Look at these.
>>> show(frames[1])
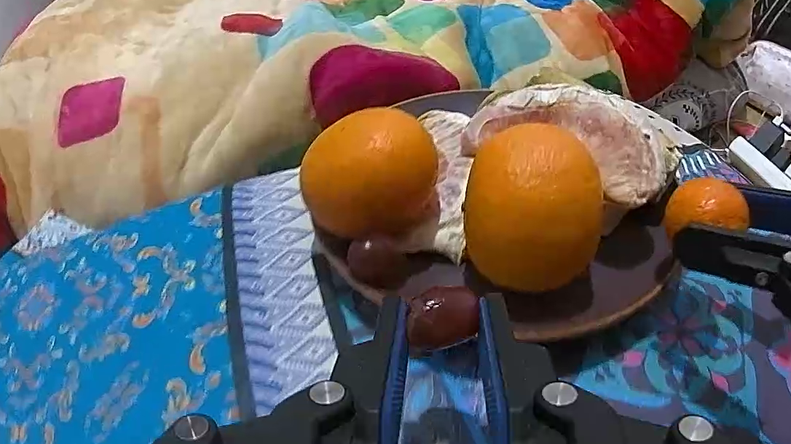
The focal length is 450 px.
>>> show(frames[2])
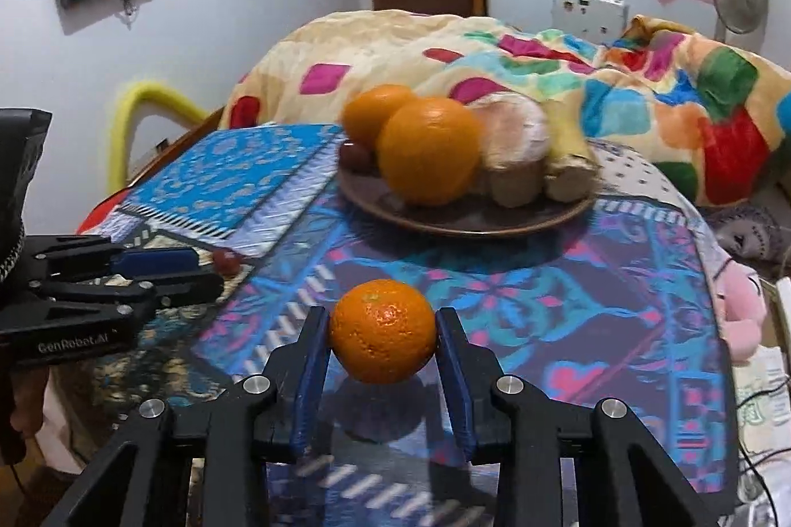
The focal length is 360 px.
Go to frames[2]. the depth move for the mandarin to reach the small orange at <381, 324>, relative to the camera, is closer
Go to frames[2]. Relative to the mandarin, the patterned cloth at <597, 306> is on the right in the image.
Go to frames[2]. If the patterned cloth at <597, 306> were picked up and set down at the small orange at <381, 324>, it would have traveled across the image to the left.
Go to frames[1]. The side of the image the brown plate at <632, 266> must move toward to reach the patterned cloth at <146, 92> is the left.
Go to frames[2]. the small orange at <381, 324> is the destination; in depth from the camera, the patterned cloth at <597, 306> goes closer
